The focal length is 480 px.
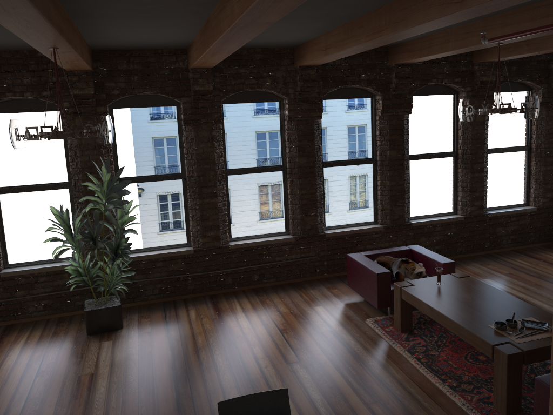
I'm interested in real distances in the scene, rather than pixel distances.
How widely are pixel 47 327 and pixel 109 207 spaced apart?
1.90m

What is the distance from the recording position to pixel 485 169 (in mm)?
7878

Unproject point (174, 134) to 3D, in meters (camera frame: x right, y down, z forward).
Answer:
(-1.41, -0.70, 6.59)

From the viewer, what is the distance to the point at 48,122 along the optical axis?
3.68 meters

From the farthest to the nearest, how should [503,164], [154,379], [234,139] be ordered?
[503,164] > [234,139] > [154,379]

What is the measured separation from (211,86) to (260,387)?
12.1 feet

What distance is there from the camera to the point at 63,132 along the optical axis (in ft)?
12.2

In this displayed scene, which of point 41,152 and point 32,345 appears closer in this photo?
point 32,345

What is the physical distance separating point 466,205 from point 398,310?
10.7 ft

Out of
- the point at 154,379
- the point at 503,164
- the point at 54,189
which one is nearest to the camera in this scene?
the point at 154,379

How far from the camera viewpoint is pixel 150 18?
4.26 m

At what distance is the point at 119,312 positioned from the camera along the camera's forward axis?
5773 millimetres

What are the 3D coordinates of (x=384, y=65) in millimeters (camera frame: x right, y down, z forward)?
(1590, -1773, 7058)

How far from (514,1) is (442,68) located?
446 cm

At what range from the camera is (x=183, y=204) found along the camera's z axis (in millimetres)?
6720

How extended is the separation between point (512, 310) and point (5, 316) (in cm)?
593

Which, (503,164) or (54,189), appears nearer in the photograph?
(54,189)

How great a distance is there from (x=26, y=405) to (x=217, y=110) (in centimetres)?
397

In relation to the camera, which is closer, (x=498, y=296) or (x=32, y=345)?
(x=498, y=296)

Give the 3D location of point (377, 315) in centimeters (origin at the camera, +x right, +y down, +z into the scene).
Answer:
(124, 159, 584)

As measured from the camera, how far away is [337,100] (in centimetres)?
718

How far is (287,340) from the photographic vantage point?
17.5 feet

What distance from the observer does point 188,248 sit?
22.1ft
